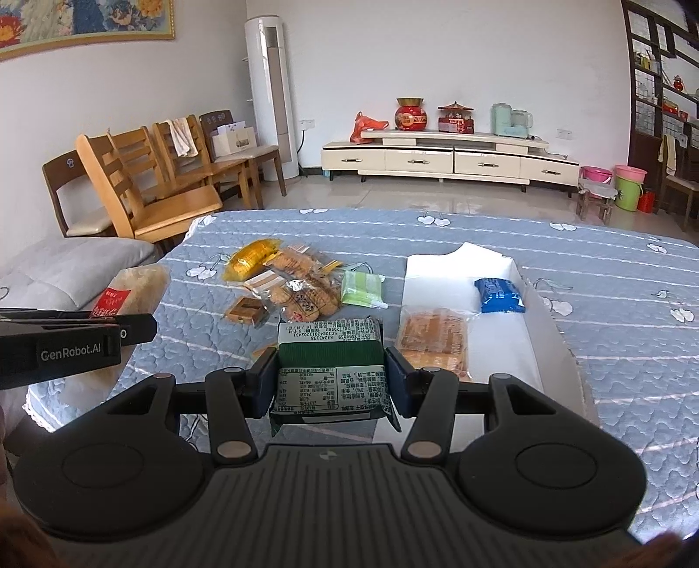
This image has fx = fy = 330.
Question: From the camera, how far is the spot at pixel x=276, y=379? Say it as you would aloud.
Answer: twelve centimetres

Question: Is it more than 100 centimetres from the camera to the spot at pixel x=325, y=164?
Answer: yes

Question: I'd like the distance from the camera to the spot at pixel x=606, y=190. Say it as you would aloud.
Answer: one hundred fifty-two centimetres

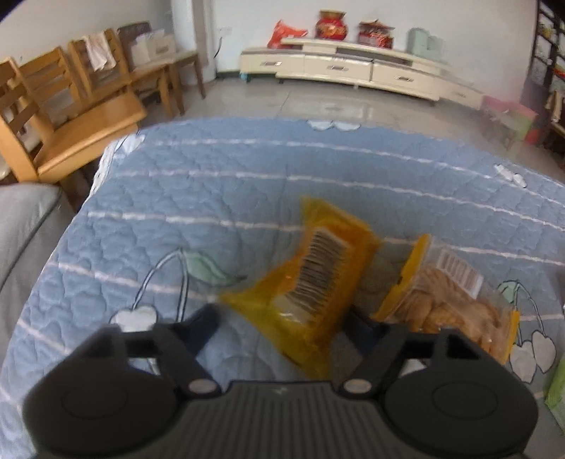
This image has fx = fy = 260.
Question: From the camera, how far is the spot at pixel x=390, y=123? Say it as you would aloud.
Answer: one hundred fifty-four centimetres

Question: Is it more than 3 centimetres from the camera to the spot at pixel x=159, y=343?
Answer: yes

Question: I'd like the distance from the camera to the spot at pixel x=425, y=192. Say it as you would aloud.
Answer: twenty-two centimetres

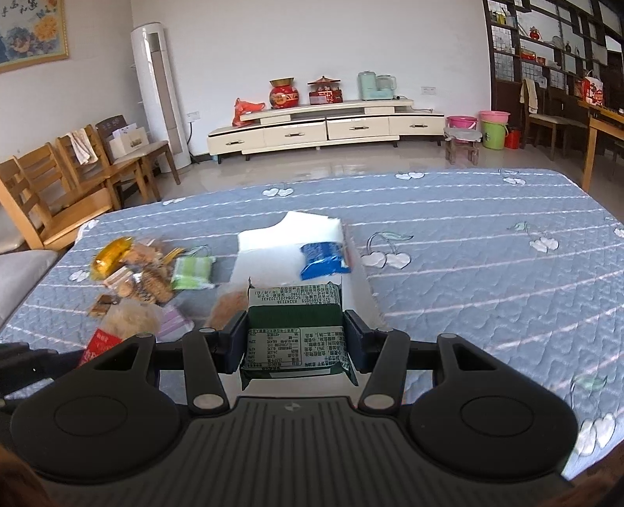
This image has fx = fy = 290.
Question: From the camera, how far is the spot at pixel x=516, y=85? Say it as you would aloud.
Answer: two hundred six centimetres

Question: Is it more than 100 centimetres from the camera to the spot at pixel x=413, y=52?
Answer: yes

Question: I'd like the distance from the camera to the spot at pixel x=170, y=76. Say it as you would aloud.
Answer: two hundred twenty-three centimetres

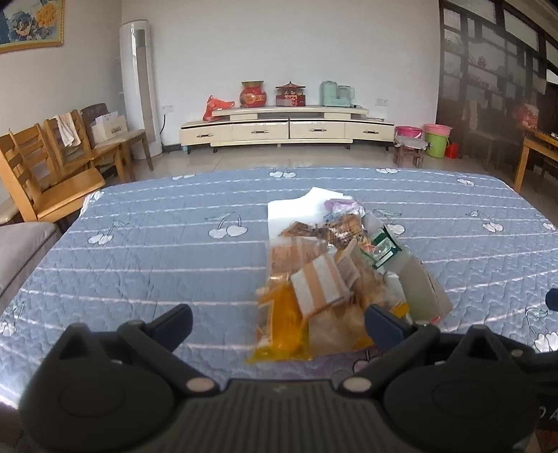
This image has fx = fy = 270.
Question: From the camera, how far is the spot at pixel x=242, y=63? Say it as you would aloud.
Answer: two hundred forty-one centimetres

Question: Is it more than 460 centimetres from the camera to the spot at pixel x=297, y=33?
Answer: no

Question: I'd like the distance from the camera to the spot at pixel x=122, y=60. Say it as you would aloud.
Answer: two hundred one centimetres

